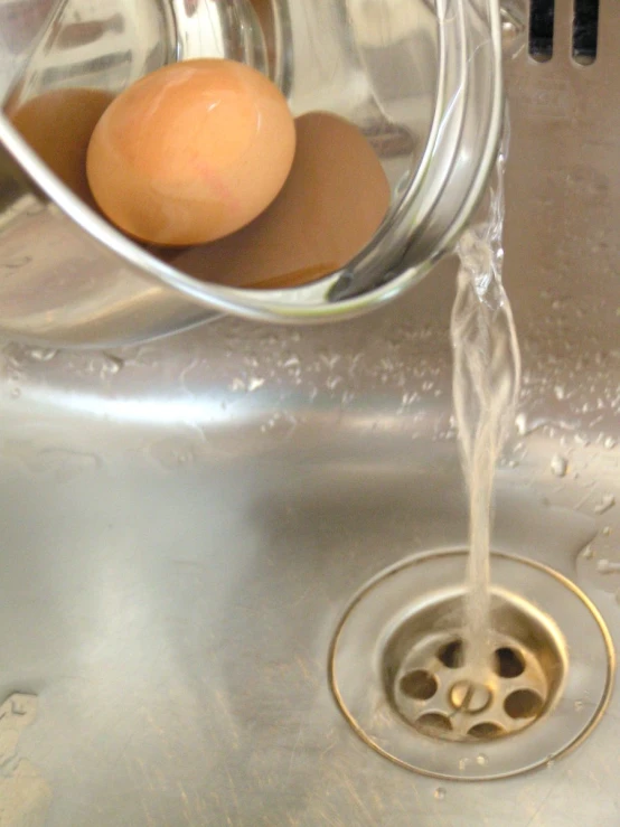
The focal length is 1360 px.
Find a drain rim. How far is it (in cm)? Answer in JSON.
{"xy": [466, 752], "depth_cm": 38.6}
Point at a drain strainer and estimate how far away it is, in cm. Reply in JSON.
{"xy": [442, 685], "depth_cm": 40.8}
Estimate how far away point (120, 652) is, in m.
0.41
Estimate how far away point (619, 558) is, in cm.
43.0
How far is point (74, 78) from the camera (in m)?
0.38
